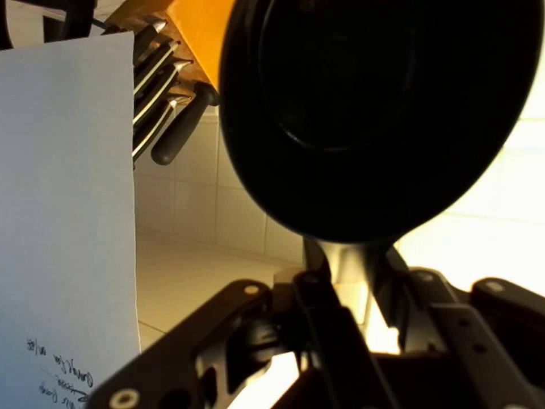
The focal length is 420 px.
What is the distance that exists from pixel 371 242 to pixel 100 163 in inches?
11.76

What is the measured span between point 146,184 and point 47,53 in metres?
0.514

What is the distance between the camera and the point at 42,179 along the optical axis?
0.415 meters

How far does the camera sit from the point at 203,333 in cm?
10.0

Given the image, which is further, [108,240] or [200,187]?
[200,187]

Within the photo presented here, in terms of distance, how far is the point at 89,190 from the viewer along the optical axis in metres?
0.374

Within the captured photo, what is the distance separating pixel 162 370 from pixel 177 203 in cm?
76.5

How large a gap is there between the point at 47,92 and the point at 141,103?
0.084 m

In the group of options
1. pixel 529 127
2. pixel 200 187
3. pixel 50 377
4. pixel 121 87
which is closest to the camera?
pixel 121 87

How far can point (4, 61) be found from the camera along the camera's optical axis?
427mm

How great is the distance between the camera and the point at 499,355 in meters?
0.086

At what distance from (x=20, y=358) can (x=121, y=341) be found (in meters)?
0.215

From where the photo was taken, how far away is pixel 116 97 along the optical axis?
1.115 ft

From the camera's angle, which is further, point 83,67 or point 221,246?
point 221,246

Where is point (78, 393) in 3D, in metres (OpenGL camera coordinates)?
(-0.203, -0.197, -0.432)

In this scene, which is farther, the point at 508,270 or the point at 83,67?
the point at 508,270

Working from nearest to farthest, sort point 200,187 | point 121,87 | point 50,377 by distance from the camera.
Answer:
1. point 121,87
2. point 50,377
3. point 200,187

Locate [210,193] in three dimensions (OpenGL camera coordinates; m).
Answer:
(-0.117, 0.019, -0.780)

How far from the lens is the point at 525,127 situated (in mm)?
418

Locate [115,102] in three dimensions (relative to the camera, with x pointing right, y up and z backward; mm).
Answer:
(-128, 83, -341)

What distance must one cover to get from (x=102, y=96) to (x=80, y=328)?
0.746 feet

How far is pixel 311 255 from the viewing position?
14.5 cm

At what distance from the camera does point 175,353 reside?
9.4 cm
